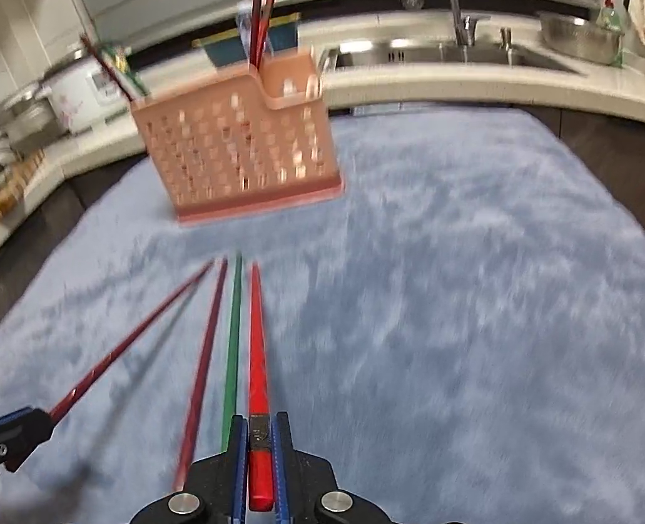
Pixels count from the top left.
[request] The sink at (x=446, y=53): more than 88 in from the lens or not?
[reply] No.
[request] Along the camera's optical axis, how much farther is the spot at (x=60, y=155) than the spot at (x=515, y=324)? A rough figure will do.
[reply] Just about 21 in.
[request] Does the spot at (x=413, y=480) appear deeper in the image than the spot at (x=28, y=42)?
[reply] No.
[request] Is the spot at (x=149, y=259) less than 9.6 in away from where the picture was taken?
[reply] No.
[request] closest to cam between the spot at (x=592, y=386) and the spot at (x=542, y=499)?
[reply] The spot at (x=542, y=499) is in front.
